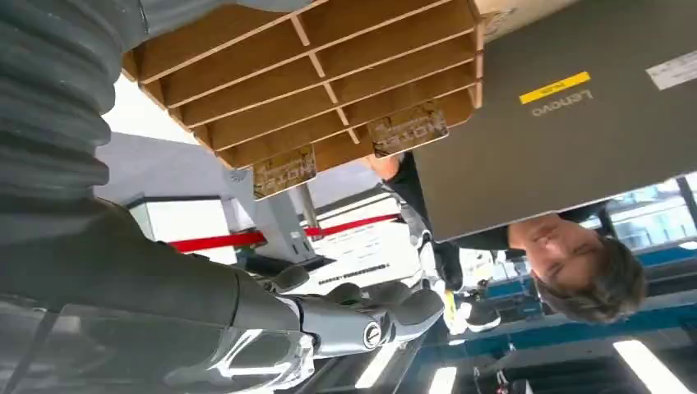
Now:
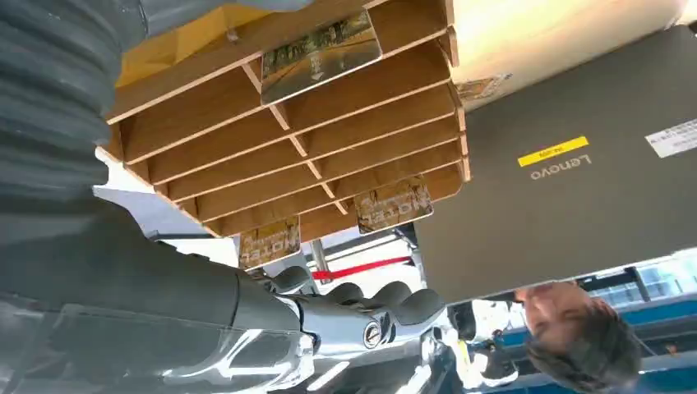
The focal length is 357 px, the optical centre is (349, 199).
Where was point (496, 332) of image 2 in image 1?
[481, 281]
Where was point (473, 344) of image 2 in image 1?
[460, 294]
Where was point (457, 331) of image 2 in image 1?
[444, 282]
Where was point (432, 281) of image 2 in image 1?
[435, 216]
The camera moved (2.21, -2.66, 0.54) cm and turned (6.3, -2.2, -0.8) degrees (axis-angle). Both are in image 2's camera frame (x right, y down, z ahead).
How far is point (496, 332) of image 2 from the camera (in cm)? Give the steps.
In image 1: (481, 281)
Lens distortion: small
With the camera's turn undone = (481, 281) rotated by (-6.3, 2.2, 0.8) degrees = (500, 327)
Parallax in y = 327 - 332 = -5 px, too small to triangulate
Depth ≈ 222.1 cm
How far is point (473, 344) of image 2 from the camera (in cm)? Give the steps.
In image 1: (460, 294)
Lens distortion: small
With the camera's turn undone = (460, 294) rotated by (-6.3, 2.2, 0.8) degrees = (478, 341)
Parallax in x = 478 - 473 = 5 px, too small to triangulate
Depth ≈ 222.3 cm
